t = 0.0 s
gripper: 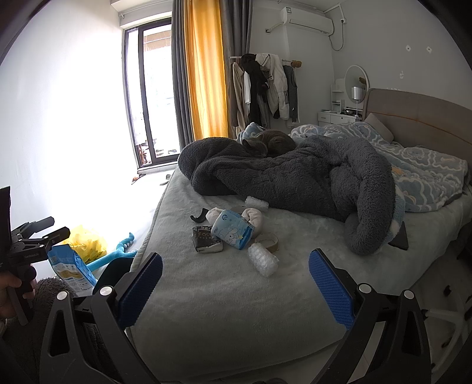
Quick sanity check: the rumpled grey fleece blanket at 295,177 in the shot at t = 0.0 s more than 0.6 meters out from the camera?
no
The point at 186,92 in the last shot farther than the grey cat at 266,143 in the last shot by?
1.03 meters
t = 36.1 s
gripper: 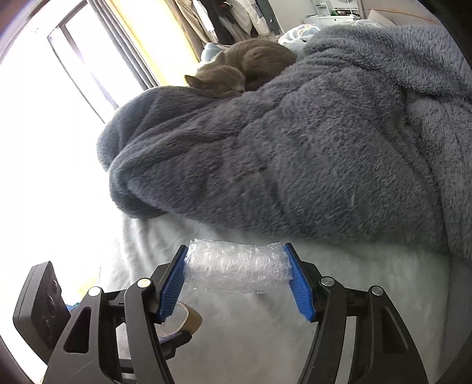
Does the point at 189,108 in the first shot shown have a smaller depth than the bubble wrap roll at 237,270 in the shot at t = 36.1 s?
no
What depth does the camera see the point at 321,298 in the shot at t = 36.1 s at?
0.07 meters
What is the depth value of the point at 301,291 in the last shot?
0.08 meters
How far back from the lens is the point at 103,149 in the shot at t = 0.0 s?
1.45 meters
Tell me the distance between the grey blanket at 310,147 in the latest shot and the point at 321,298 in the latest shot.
0.14 meters
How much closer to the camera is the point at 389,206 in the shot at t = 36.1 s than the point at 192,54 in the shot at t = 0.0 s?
1.46 meters
